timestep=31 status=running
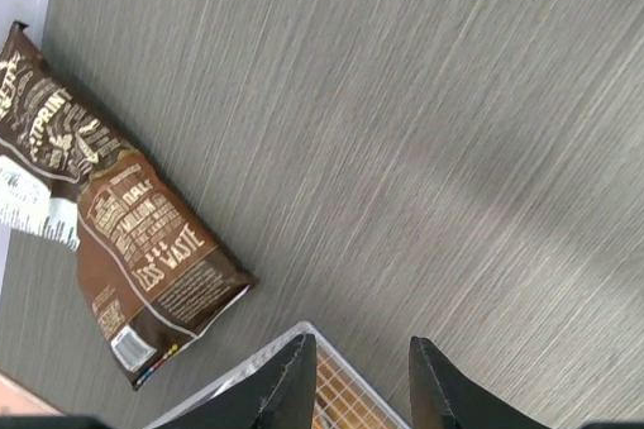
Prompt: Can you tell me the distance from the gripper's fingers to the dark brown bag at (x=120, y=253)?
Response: 320 mm in a straight line.

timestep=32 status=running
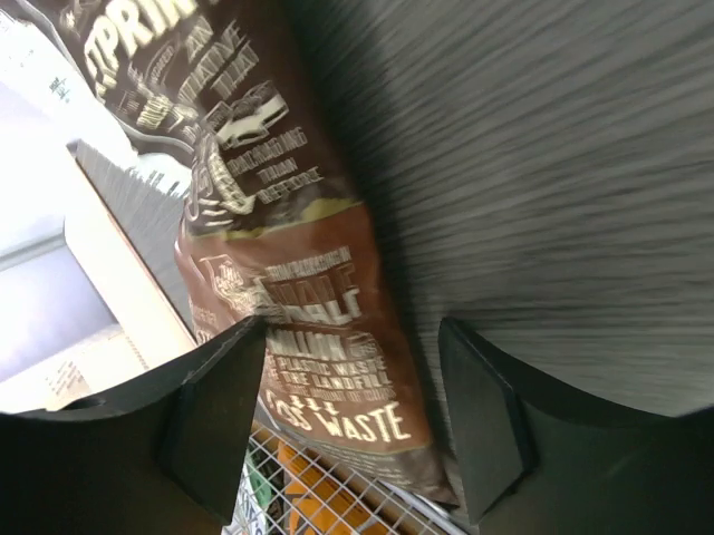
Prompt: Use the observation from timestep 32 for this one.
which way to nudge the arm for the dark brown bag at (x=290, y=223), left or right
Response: Left, as far as I can tell.

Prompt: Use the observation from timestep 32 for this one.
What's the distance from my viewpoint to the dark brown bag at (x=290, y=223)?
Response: I'd estimate 119 mm.

